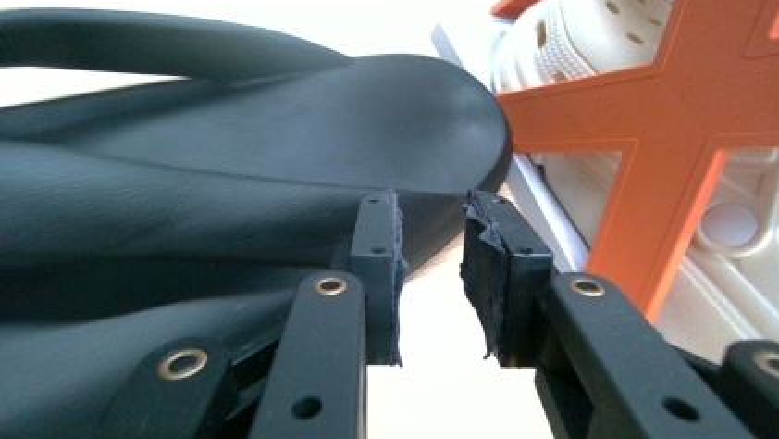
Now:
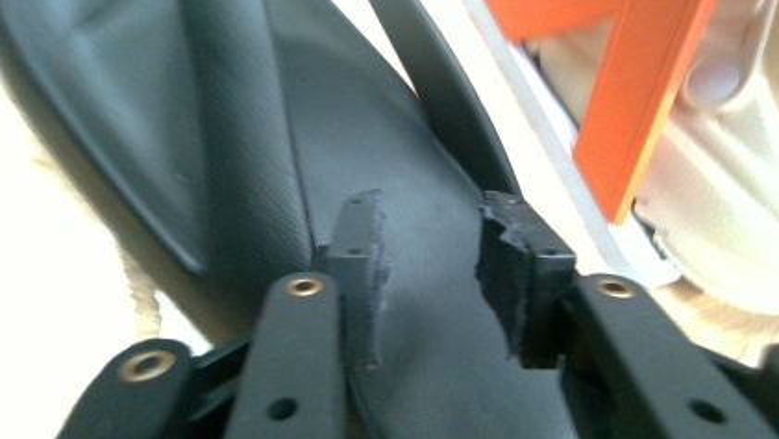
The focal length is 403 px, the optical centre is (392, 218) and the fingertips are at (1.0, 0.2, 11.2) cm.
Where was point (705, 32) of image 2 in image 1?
[722, 175]
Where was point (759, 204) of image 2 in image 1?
out of view
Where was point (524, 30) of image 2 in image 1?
[528, 141]
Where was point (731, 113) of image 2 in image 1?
[750, 258]
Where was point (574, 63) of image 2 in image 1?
[581, 182]
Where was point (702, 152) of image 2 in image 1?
[717, 290]
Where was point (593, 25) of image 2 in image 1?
[600, 152]
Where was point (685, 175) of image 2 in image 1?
[697, 307]
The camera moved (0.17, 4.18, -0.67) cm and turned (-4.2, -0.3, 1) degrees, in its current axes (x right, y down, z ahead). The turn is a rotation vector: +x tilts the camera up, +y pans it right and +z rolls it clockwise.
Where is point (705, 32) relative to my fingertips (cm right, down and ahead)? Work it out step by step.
Same point in image 1: (722, 175)
Lens distortion: small
With the camera's turn undone = (722, 175) rotated by (4.2, 0.3, -1) degrees = (728, 139)
Disparity in y = 139 - 32 = 107 px
Pixels from centre = 139 - 218 = -79 px
Depth = (focal length * move down - pixels from centre * move ahead) / disparity = (403 * 4.18 - (-79) * (-0.67)) / 107 = (1684.54 - 52.93) / 107 = 1631.61 / 107 = 15.2 cm
Right of the camera: about 12.0 cm
Down from the camera: about -7.1 cm
Offset = (right, down, depth) - fingertips = (12.0, -7.1, 15.2) - (1.0, 0.2, 11.2) = (11.0, -7.3, 4.0) cm
If I closed now, would that point be between the fingertips? no
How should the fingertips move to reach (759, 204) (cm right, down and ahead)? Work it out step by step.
Same point in image 1: out of view, so can't triangulate
Depth by eye: about 14.8 cm
Right of the camera = (x - centre x) * depth / focal length = (759 - 392) * 14.8 / 403 = 13.5 cm
Down from the camera = (y - centre y) * depth / focal length = (204 - 218) * 14.8 / 403 = -0.5 cm
Offset = (right, down, depth) - fingertips = (13.5, -0.5, 14.8) - (1.0, 0.2, 11.2) = (12.5, -0.7, 3.6) cm
If I closed now, would that point be between the fingertips? no
